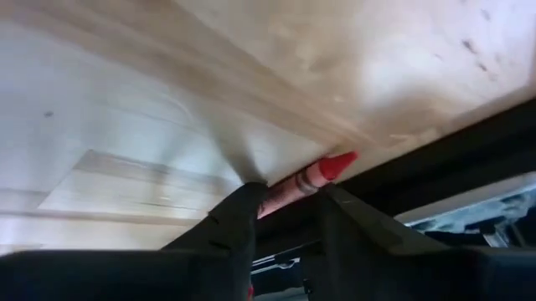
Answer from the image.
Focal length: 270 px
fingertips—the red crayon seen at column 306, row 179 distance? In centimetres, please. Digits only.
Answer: 1.8
